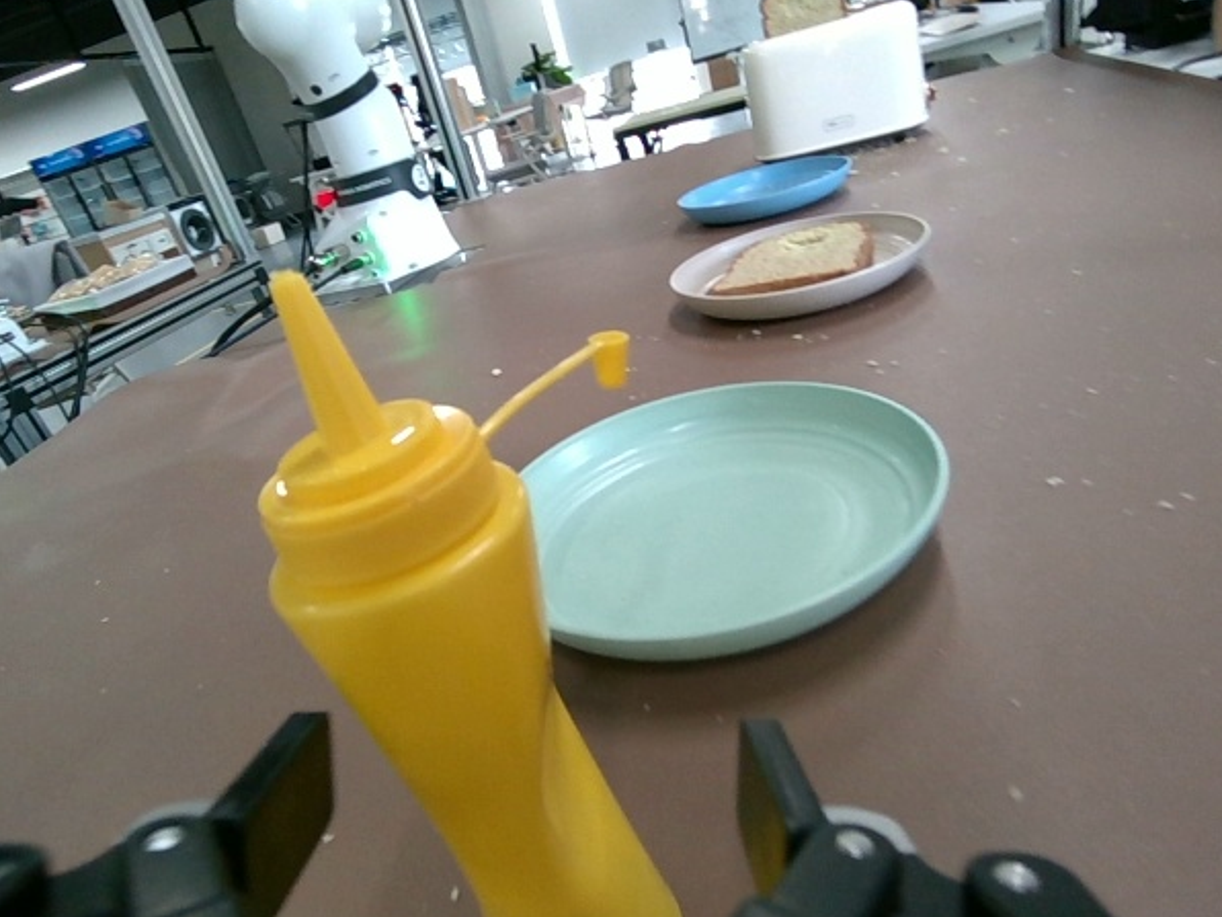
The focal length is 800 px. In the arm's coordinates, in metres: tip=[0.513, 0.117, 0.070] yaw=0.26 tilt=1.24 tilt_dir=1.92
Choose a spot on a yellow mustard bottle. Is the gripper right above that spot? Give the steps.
Yellow mustard bottle: at (443, 655)
Going straight down, the gripper lands at: (541, 741)
Error right in the picture ≈ -0.002 m
Error up in the picture ≈ -0.021 m, ignoring height (the point only appears above the landing spot because of the viewpoint)
Picture right, in the arm's axes = (cos(yaw), sin(yaw)) = (cos(0.26), sin(0.26)) = (0.966, 0.257)
Picture up, in the arm's axes = (-sin(yaw), cos(yaw)) = (-0.257, 0.966)
Move = error right × picture right + error up × picture up = -0.002 × (0.966, 0.257) + (-0.021) × (-0.257, 0.966) = (0.003, -0.021) m
Target = tip + move = (0.513, 0.117) + (0.003, -0.021) = (0.516, 0.096) m
Distance to move = √(0.003² + (-0.021)²) = 0.021 m
Lined up (within 0.02 m)? 0.021 ≥ 0.02, so no
